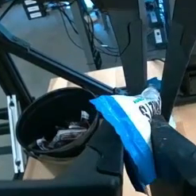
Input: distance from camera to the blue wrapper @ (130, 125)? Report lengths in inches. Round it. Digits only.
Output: 3
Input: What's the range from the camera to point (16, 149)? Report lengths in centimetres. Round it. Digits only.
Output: 53
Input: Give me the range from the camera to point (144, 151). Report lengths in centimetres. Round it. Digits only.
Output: 8
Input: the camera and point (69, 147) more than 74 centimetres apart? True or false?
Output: False
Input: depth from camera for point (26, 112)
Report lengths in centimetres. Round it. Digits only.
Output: 47
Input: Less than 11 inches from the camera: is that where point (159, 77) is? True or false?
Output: False
